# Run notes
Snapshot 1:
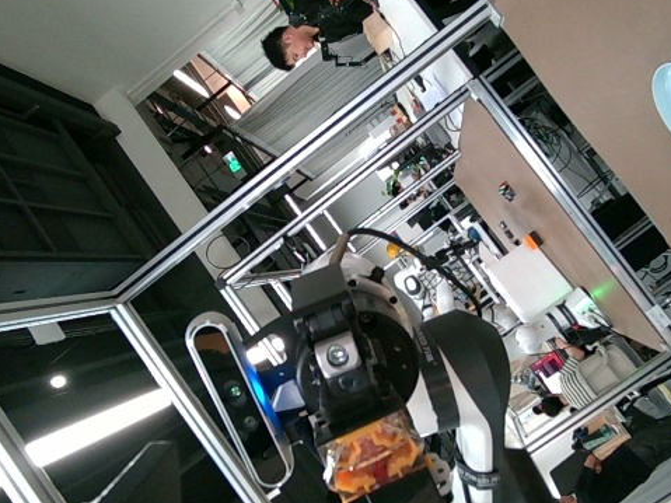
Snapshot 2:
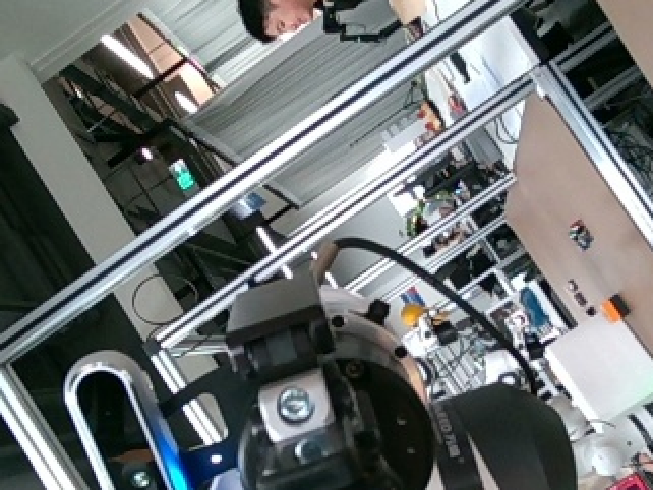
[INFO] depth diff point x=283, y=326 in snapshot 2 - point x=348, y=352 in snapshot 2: -10 cm
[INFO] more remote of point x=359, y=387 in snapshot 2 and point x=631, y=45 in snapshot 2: point x=631, y=45 in snapshot 2
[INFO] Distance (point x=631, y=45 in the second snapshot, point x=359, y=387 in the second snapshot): 109 cm
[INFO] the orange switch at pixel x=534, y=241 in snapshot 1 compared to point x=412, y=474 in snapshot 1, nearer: point x=412, y=474 in snapshot 1
